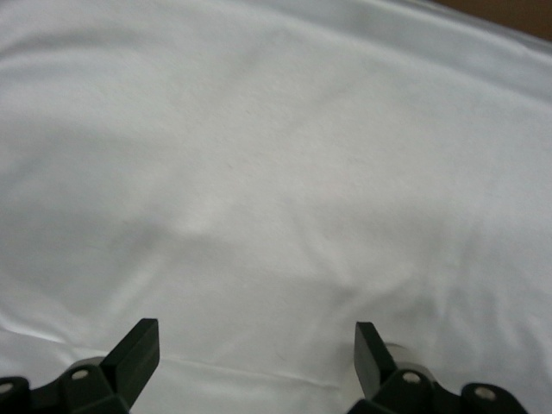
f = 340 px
The spot at (189, 203) lies at roughly 28.6 centimeters from the camera.
Taking depth into account, the spot at (190, 32) and the spot at (189, 203) are 13.9 centimeters apart.
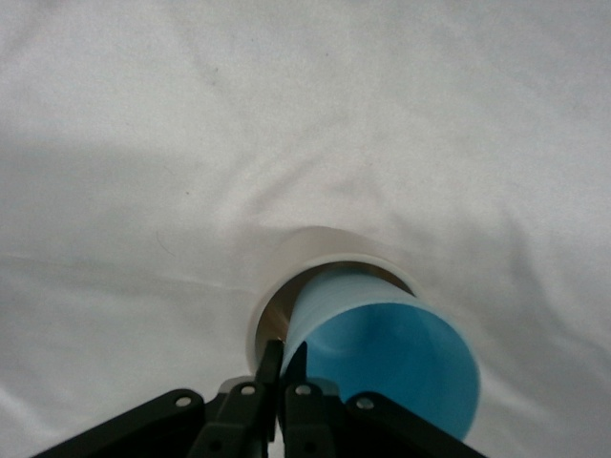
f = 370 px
The spot at (259, 228) lies at roughly 24.9 centimeters from the camera.
Taking depth into account, the spot at (343, 45) and the spot at (374, 292) are 16.0 centimeters apart.
